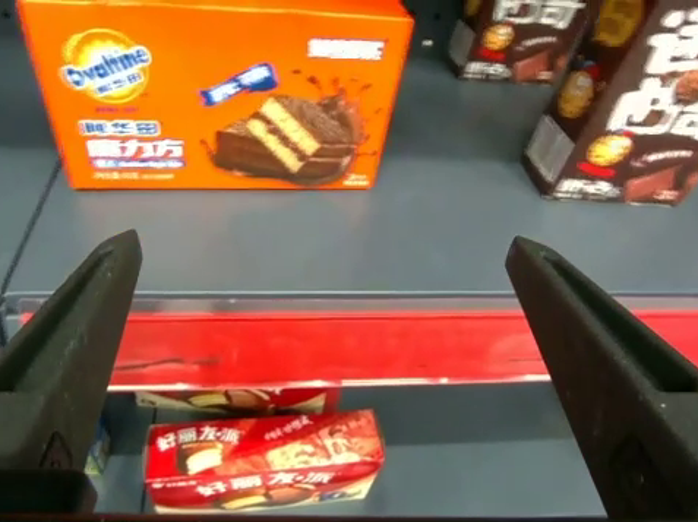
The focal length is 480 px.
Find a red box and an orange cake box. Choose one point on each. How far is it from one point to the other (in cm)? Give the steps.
Red box: at (265, 454), depth ~ 50.7 cm
Orange cake box: at (217, 88), depth ~ 23.6 cm
Difference across the image ~ 29.0 cm
Depth difference = 50.7 - 23.6 = 27.1 cm
Distance = sqrt(difference across the image**2 + depth difference**2) = sqrt(29.0**2 + 27.1**2) = 39.7 cm
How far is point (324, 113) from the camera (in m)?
0.252
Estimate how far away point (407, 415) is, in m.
0.657
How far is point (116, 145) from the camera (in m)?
0.253
